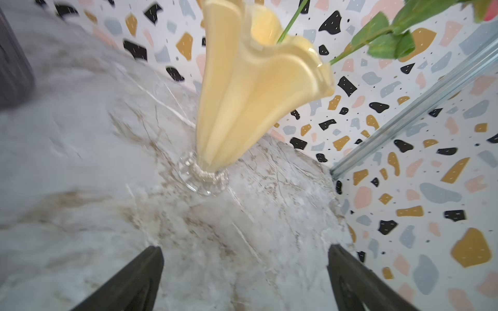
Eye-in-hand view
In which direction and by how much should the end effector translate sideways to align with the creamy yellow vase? right by 0.013 m
